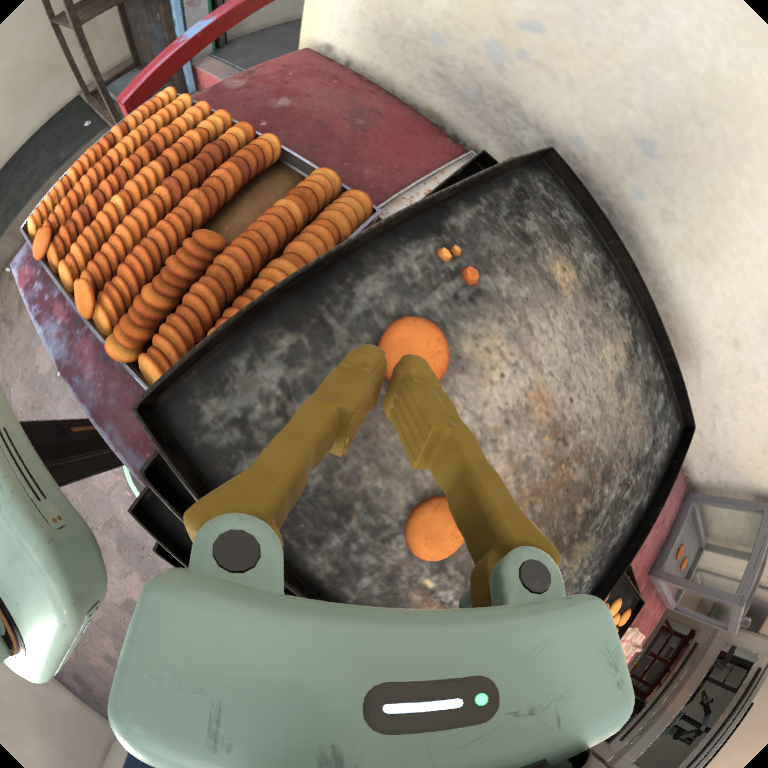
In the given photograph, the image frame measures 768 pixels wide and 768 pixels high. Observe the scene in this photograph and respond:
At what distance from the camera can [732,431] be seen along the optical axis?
35.3 centimetres

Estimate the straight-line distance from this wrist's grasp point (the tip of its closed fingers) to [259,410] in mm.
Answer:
85

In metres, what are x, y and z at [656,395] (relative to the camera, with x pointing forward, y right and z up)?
(0.276, 0.321, -0.014)

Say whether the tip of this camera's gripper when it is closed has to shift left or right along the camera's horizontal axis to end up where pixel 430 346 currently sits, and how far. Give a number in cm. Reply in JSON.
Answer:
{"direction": "right", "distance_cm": 2.8}

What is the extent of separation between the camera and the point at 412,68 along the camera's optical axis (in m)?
0.327

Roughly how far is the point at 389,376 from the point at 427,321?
0.141ft

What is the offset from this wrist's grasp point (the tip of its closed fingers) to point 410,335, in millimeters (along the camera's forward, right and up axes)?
(53, 16, 27)

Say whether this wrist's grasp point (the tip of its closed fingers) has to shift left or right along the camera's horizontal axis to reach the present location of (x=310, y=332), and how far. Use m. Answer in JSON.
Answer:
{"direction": "left", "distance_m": 0.045}

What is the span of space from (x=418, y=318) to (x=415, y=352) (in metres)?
0.023

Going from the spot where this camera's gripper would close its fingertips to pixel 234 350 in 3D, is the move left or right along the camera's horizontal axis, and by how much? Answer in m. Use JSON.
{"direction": "left", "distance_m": 0.089}

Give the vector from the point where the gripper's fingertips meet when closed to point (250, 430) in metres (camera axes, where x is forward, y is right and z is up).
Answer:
(0.037, -0.078, -0.030)

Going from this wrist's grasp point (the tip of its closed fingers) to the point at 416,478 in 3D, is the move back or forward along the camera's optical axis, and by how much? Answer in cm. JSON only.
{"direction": "forward", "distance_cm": 6.0}

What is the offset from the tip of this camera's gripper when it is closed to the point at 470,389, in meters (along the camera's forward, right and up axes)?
(0.074, 0.058, -0.006)

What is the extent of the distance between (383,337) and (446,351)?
4.1 centimetres

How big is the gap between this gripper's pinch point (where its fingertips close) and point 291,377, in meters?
0.071

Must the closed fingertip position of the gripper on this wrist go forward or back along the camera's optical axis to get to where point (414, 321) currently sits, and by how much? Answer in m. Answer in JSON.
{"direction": "forward", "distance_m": 0.057}

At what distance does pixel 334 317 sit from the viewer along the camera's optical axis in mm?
189

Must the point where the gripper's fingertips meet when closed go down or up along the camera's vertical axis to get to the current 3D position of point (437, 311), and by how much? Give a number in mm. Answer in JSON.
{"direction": "up", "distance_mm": 46}

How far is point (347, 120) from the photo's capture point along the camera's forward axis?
36.6 centimetres

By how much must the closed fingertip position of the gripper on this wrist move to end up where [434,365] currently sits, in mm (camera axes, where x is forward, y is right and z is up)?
(56, 30, 9)
